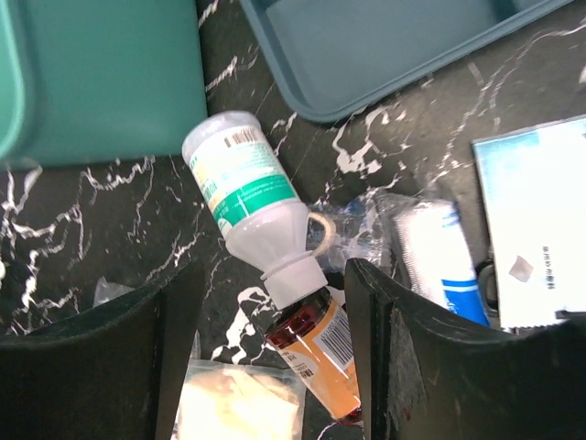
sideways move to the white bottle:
Left by 1.0 cm.
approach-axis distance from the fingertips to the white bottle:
3.3 cm.
